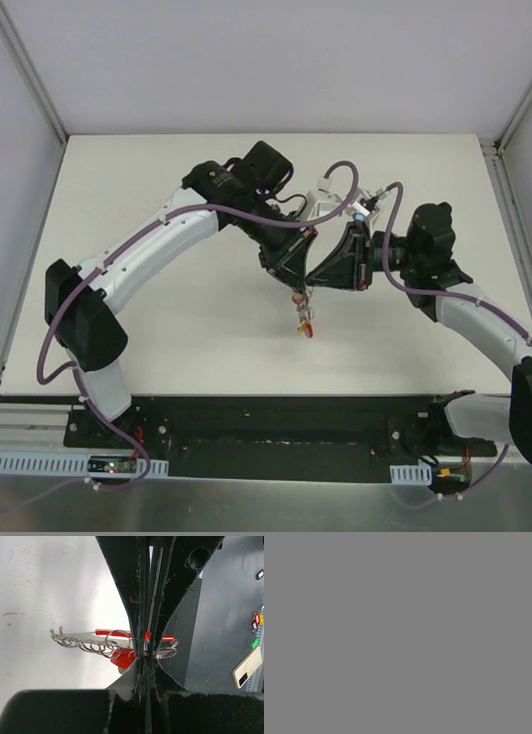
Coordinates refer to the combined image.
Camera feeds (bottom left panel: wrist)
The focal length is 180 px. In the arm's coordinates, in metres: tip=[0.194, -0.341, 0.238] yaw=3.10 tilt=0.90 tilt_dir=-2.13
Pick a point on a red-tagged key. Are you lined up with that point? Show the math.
Red-tagged key: pixel (123, 659)
Where the gripper would land if lowered straight down: (88, 634)
Error right in the image ≈ -0.012 m (as if seen from straight overhead; perspective puts the point's pixel right of the landing spot)
Error up in the image ≈ -0.003 m
Image right, in the arm's axes = (cos(yaw), sin(yaw)) = (cos(3.10), sin(3.10)) = (-0.999, 0.042)
Image up, in the arm's axes = (-sin(yaw), cos(yaw)) = (-0.042, -0.999)
Move = error right × image right + error up × image up = -0.012 × (-0.999, 0.042) + (-0.003) × (-0.042, -0.999) = (0.012, 0.002) m
Goal = tip + move = (0.194, -0.341) + (0.012, 0.002) = (0.206, -0.339) m
Length of the move = √(0.012² + 0.002²) = 0.012 m
Lined up (within 0.02 m)? 0.012 < 0.02, so yes
